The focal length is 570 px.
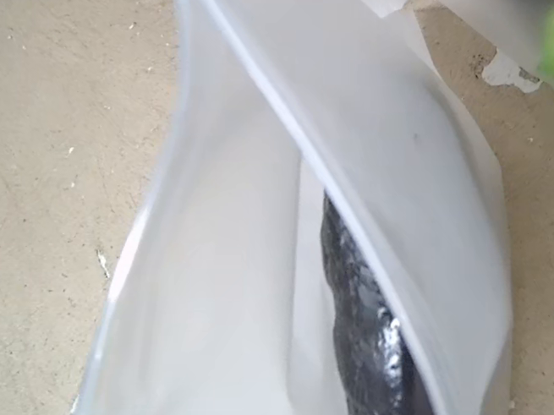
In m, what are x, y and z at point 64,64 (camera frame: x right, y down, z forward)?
(-0.121, -0.084, 0.400)

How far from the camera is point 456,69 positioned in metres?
0.272

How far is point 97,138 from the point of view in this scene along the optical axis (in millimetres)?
377

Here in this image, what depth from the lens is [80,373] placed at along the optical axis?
355 mm

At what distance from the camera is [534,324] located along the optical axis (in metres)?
0.236

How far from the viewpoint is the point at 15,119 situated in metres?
0.411

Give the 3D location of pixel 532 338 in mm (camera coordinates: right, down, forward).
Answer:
(111, 55, 235)

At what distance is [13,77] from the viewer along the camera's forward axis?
418 millimetres

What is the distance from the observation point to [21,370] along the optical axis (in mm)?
373

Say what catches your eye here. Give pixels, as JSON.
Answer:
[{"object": "dark glossy eggplant", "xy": [368, 346]}, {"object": "frosted plastic zip-top bag", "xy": [218, 398]}]

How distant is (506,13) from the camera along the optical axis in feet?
0.757
